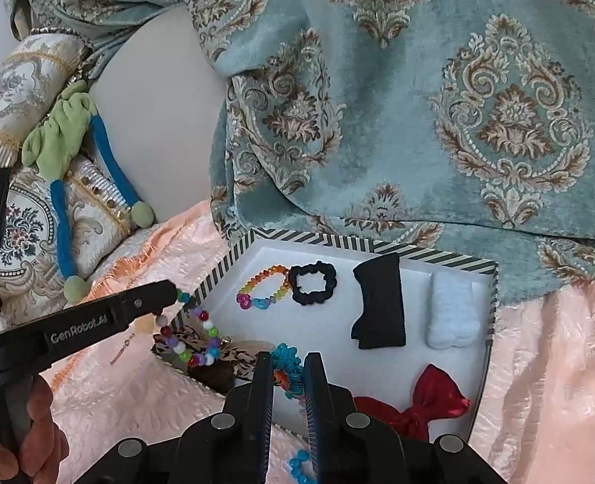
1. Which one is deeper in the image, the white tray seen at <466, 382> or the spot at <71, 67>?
The spot at <71, 67> is further away.
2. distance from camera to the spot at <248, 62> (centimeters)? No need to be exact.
Its depth is about 37 cm.
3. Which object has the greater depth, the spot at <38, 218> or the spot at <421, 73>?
The spot at <38, 218> is the farther one.
